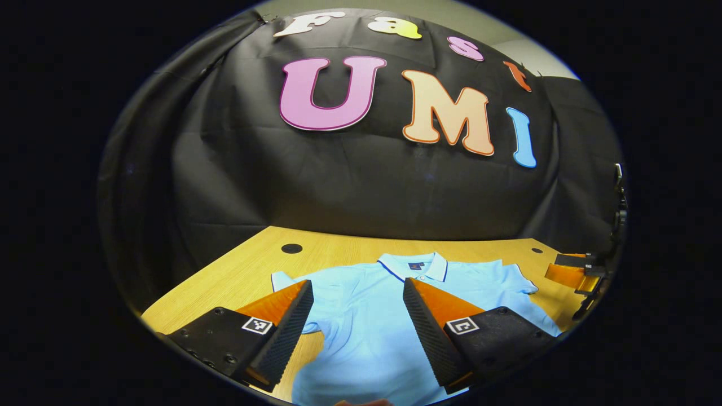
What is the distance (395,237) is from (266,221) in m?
0.413

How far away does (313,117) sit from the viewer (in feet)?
1.419

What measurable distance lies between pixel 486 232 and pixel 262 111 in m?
0.861

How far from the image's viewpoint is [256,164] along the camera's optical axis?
1.525ft

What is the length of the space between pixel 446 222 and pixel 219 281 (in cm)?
60.3

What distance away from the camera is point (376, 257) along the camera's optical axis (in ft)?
1.395

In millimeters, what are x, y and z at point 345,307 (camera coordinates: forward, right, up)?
(234, -24, -171)

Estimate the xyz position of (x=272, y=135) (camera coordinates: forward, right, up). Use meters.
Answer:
(0.444, -0.258, 0.240)

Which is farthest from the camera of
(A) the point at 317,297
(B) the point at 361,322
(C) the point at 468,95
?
(C) the point at 468,95

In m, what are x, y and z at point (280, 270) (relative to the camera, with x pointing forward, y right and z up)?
(0.305, -0.157, -0.140)

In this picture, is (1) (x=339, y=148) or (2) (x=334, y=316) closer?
(2) (x=334, y=316)

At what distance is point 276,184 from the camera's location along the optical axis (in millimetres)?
487

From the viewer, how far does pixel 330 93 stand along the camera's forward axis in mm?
409

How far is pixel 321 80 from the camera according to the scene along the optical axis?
0.393 metres

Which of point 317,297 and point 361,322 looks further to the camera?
point 317,297

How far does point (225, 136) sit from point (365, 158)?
1.567 feet

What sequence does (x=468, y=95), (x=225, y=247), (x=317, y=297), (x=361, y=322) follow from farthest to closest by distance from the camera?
(x=225, y=247) > (x=468, y=95) > (x=317, y=297) > (x=361, y=322)

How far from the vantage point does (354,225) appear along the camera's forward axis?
0.526 meters

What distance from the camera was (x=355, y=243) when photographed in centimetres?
49.1

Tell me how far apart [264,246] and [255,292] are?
0.188 metres

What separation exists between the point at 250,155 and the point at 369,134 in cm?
36.0

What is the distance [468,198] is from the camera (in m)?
0.488

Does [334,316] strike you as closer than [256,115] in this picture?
Yes
